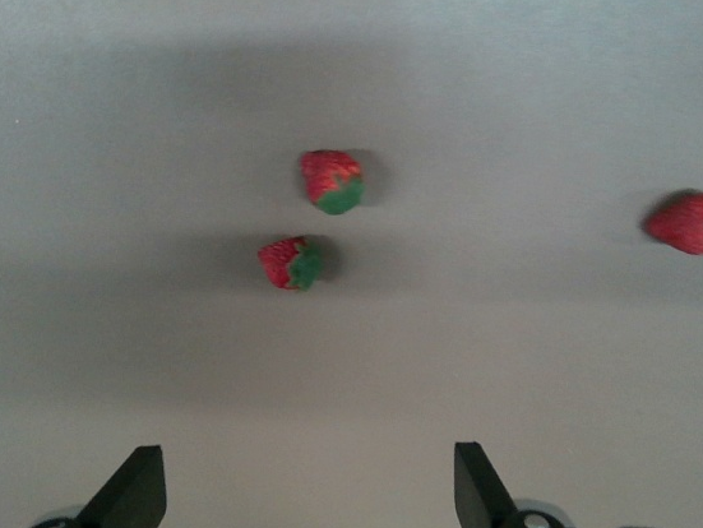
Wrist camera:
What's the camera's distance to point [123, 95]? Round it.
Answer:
0.27 meters.
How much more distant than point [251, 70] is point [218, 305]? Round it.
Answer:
0.07 meters.
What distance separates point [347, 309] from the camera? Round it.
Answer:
0.31 meters.
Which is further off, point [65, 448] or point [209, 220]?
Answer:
Point [65, 448].
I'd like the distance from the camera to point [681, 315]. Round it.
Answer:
0.29 meters.
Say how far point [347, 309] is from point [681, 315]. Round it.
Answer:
0.20 meters.
